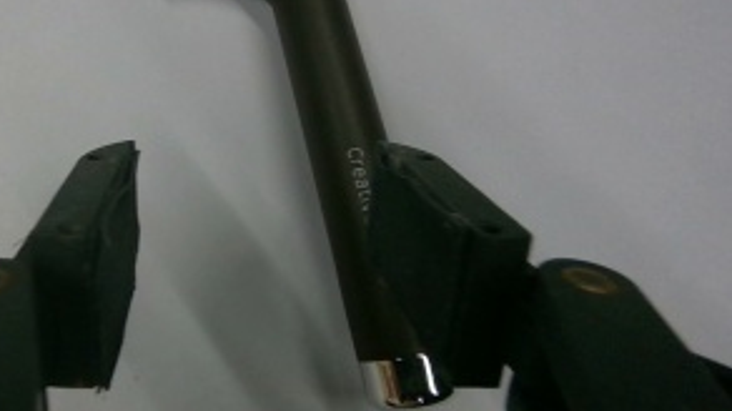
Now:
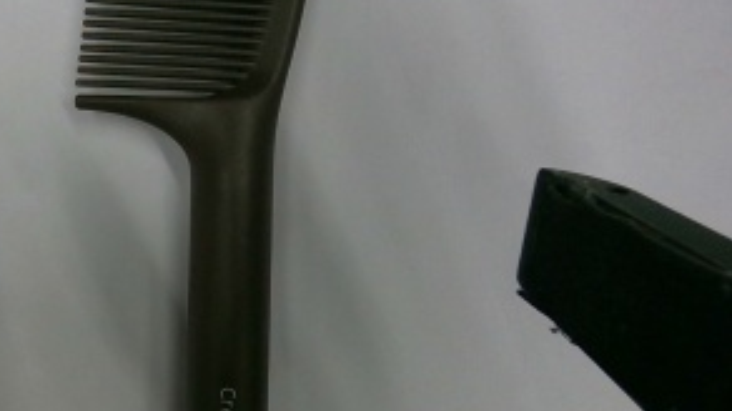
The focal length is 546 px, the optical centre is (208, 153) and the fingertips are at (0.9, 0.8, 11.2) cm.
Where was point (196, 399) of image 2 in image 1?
[325, 173]
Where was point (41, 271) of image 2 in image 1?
[160, 121]
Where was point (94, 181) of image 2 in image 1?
[190, 42]
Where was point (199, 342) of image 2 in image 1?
[310, 124]
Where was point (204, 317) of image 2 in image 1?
[316, 105]
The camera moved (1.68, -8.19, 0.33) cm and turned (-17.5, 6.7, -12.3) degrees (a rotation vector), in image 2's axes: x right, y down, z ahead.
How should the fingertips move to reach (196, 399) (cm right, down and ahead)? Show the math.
Same point in image 1: (325, 173)
Lens distortion: small
Without the rotation = (325, 173) rotated by (17.5, -6.7, 12.3) degrees = (273, 23)
Shift in y = 23 - 399 = -376 px
Pixels from centre = 23 - 153 = -130 px
Depth = (focal length * move down - pixels from centre * move ahead) / shift = (546 * (-8.19) - (-130) * 0.33) / (-376) = (-4471.74 - (-42.9)) / (-376) = -4428.84 / (-376) = 11.8 cm
Right of the camera = (x - centre x) * depth / focal length = (196 - 208) * 11.8 / 546 = -0.3 cm
Down from the camera = (y - centre y) * depth / focal length = (399 - 153) * 11.8 / 546 = 5.3 cm
Offset = (right, down, depth) - fingertips = (-0.3, 5.3, 11.8) - (0.9, 0.8, 11.2) = (-1.2, 4.5, 0.6) cm
Between the fingers? no
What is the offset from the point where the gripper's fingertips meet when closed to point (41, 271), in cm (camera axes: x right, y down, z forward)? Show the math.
Same point in image 1: (160, 121)
Lens distortion: small
Without the rotation = (160, 121) rotated by (17.5, -6.7, 12.3) degrees = (117, -74)
Shift in y = -74 - 271 = -345 px
Pixels from centre = -74 - 153 = -227 px
Depth = (focal length * move down - pixels from centre * move ahead) / shift = (546 * (-8.19) - (-227) * 0.33) / (-345) = (-4471.74 - (-74.91)) / (-345) = -4396.83 / (-345) = 12.7 cm
Right of the camera = (x - centre x) * depth / focal length = (41 - 208) * 12.7 / 546 = -3.9 cm
Down from the camera = (y - centre y) * depth / focal length = (271 - 153) * 12.7 / 546 = 2.7 cm
Offset = (right, down, depth) - fingertips = (-3.9, 2.7, 12.7) - (0.9, 0.8, 11.2) = (-4.8, 1.9, 1.5) cm
Between the fingers? no
